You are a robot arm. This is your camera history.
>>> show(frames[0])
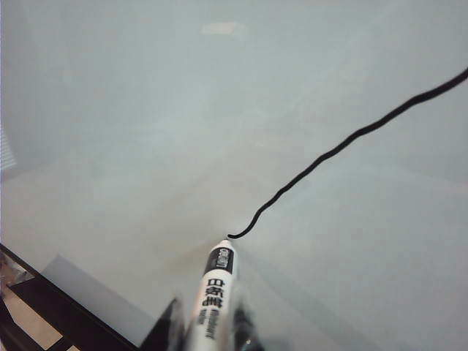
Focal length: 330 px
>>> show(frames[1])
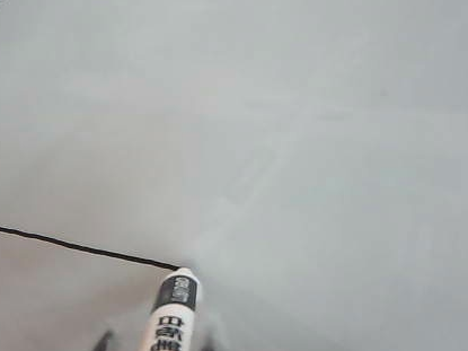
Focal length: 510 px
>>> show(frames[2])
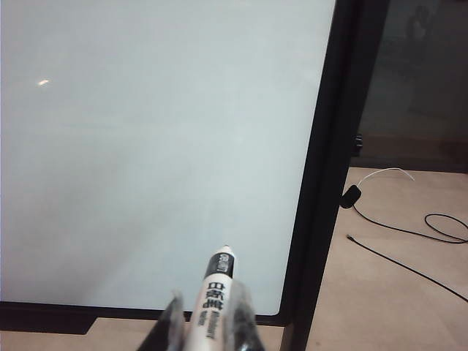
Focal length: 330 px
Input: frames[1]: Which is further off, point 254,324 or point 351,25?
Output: Comparing how far point 254,324 and point 351,25 are from the camera, the farther is point 254,324.
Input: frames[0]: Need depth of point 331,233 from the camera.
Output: The depth of point 331,233 is 0.157m.
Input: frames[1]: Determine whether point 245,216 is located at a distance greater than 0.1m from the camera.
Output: Yes.
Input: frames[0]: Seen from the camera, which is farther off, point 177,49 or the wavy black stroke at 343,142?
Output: Between point 177,49 and the wavy black stroke at 343,142, the more distant from the lens is point 177,49.
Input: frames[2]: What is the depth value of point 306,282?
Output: The z-distance from the camera to point 306,282 is 0.356m.
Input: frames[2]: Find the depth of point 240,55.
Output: The picture puts point 240,55 at a depth of 0.272m.
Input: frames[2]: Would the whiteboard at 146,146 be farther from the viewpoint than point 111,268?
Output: No.
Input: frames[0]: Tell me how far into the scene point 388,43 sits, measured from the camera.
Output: Point 388,43 has a depth from the camera of 0.112m.
